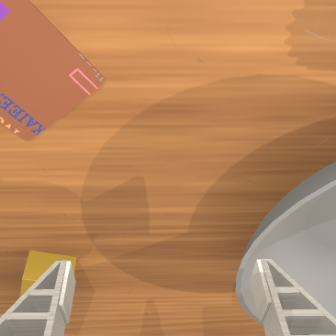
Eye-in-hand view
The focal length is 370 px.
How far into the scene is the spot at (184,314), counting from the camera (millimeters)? 310 mm
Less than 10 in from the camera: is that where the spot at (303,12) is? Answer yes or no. yes
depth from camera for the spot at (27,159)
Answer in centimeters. 18.8 cm
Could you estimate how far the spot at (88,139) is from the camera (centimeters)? 18.2 cm
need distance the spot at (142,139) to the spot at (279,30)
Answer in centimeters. 8.0 cm
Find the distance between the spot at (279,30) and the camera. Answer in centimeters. 15.0 cm
